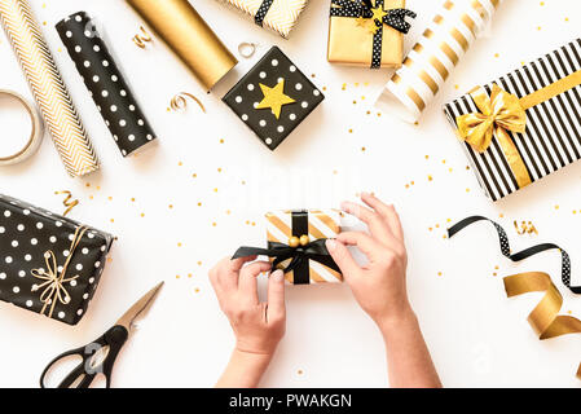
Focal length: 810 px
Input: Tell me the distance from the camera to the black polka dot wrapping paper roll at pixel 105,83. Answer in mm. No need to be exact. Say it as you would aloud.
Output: One thousand twenty-nine millimetres
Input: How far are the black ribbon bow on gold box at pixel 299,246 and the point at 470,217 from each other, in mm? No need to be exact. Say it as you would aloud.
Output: Two hundred thirty-eight millimetres
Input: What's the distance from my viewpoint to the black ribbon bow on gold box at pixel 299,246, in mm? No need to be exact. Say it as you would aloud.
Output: One thousand thirty-one millimetres
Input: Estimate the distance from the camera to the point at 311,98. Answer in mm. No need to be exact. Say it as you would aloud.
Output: One thousand thirty-two millimetres
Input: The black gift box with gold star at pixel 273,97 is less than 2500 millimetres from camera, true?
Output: Yes
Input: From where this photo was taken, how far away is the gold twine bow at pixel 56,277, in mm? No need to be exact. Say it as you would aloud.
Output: One thousand thirty millimetres
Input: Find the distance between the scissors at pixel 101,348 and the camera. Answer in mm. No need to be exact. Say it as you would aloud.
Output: One thousand seventy-seven millimetres
